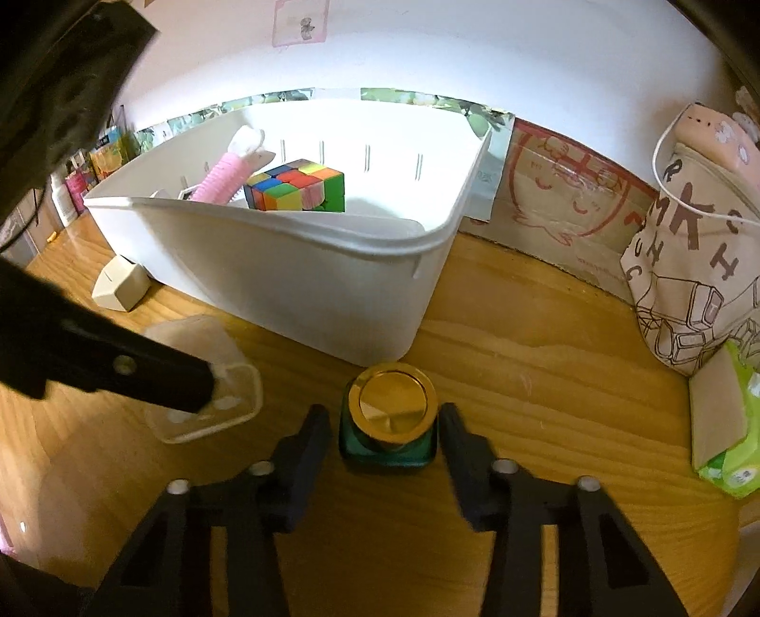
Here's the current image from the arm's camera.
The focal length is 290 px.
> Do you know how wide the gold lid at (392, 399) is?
3.0 cm
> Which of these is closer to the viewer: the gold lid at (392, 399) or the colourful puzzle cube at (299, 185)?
The gold lid
